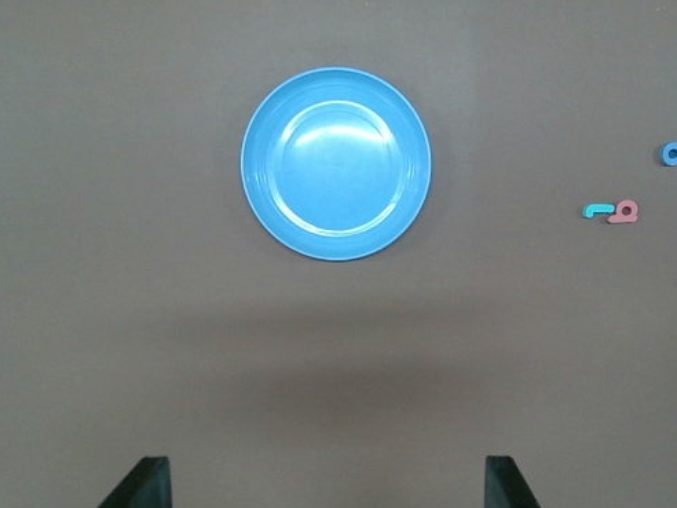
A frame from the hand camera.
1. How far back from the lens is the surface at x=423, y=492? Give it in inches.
24.8 in
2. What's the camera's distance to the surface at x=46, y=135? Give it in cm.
57.8 cm
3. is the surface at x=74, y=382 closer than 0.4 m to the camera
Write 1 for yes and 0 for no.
0
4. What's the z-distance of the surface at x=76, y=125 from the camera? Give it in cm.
57.6 cm
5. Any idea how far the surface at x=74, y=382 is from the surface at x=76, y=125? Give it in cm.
28.4 cm
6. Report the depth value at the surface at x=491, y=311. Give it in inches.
23.6 in
